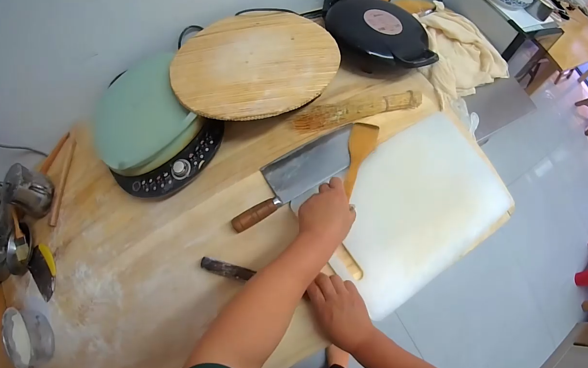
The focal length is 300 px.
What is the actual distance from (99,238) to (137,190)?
0.18 metres

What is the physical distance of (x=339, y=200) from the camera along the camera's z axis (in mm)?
478

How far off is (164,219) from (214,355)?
15.58 inches

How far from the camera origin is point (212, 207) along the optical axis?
0.59 m

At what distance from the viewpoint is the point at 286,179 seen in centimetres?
60.1

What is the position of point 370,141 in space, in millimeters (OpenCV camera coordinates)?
(163, -94, 620)

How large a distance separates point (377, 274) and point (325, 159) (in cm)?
25.6

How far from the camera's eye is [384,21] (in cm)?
66.1

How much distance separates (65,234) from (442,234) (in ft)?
2.90

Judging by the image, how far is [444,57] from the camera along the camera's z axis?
71.5cm

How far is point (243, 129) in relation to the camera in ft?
2.18

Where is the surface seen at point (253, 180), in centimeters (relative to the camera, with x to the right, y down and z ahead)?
(-8.3, -0.8, 61.3)

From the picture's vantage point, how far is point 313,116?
64.4cm

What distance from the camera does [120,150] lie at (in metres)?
0.55

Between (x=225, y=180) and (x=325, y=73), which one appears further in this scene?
(x=225, y=180)

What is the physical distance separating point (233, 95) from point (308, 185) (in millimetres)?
231

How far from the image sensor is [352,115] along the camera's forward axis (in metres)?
0.64

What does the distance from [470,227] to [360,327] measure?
1.046 ft

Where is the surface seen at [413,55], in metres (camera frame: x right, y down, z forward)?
(0.277, -0.326, 0.637)

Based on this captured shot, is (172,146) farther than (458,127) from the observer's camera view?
No
